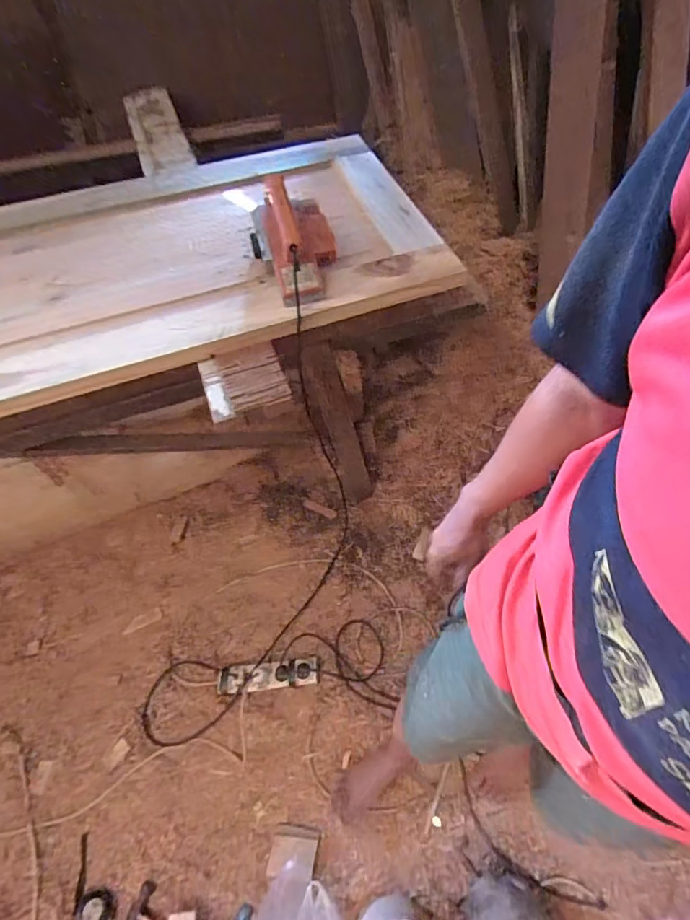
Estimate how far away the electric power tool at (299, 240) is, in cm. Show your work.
Edge pixels: (272, 175), (320, 299)
Physical span parallel to the image plane ≈ 23.4 cm
Apparent span = sqrt((320 - 272)^2 + (299 - 175)^2) = 133 px
Focal length ≈ 500 px
Distance from the camera = focal length * physical span / apparent span = 500 * 23.4 / 133 = 88.0 cm
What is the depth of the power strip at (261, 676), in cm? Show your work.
Edge pixels: (217, 682), (319, 670)
Physical span parallel to the image plane ≈ 25.4 cm
Apparent span = sqrt((319 - 217)^2 + (682 - 670)^2) = 103 px
Distance from the camera = focal length * physical span / apparent span = 500 * 25.4 / 103 = 123.3 cm
